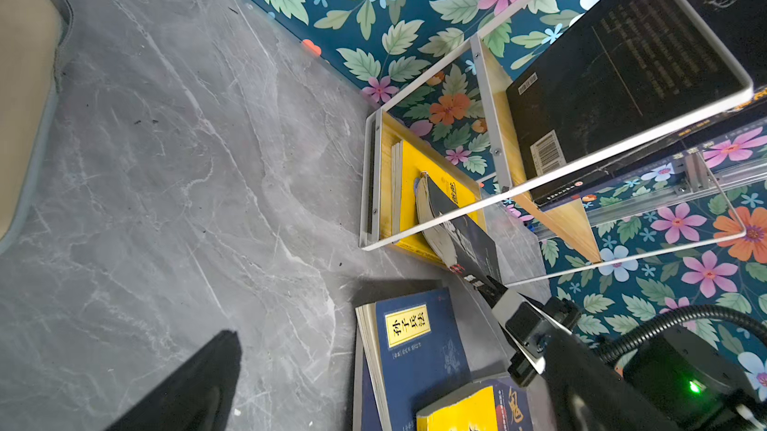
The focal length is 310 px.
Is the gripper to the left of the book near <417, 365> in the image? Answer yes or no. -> yes
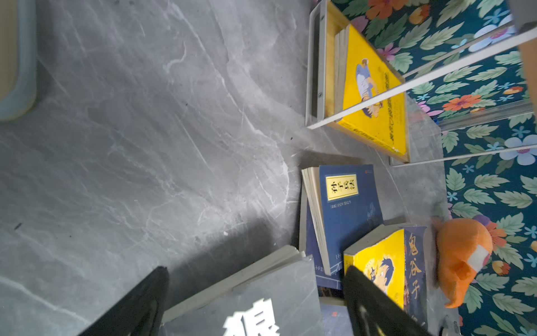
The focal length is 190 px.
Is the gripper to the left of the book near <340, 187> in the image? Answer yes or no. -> yes
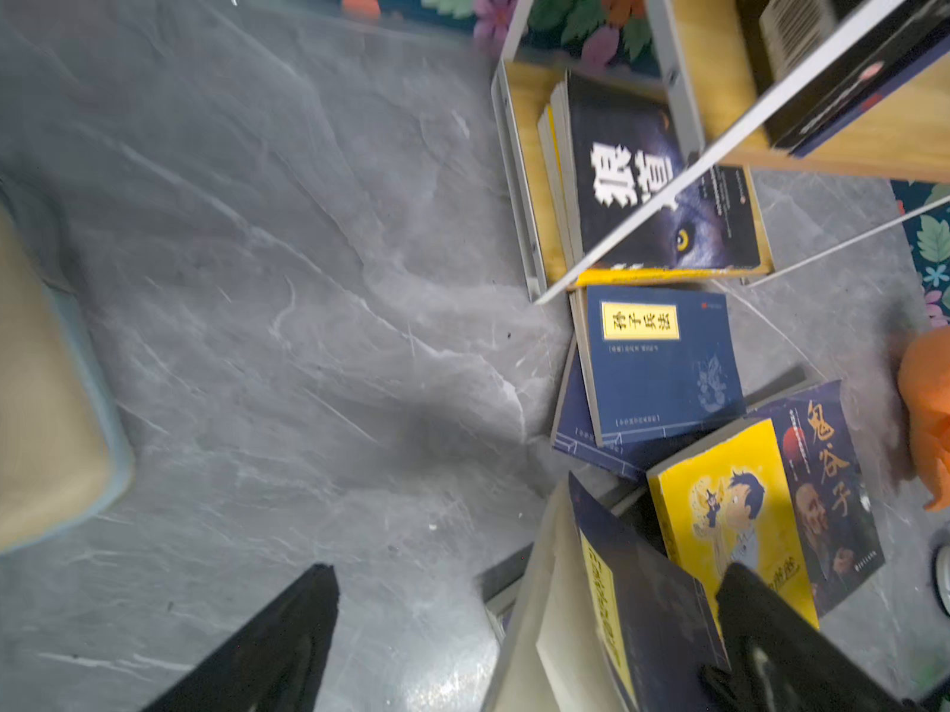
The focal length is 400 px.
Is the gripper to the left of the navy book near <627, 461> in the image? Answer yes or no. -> yes
